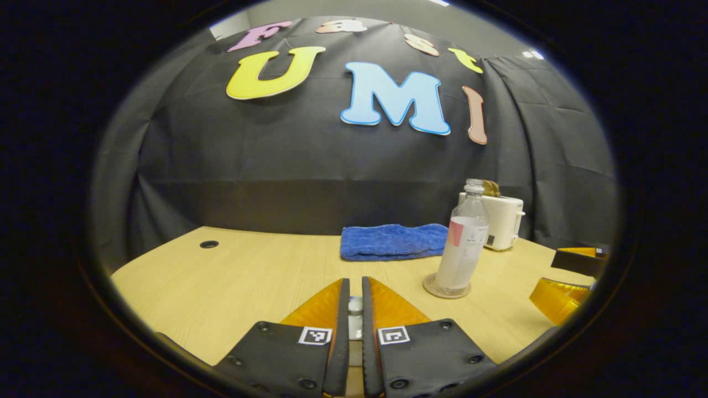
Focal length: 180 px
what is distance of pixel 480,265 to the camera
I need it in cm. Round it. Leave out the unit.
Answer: 32
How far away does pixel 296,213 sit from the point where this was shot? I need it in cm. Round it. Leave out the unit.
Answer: 51
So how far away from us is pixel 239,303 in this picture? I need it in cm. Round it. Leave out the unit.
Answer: 18
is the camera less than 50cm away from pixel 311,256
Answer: yes
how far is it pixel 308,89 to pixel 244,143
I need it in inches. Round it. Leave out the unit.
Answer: 11
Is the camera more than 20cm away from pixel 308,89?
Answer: yes
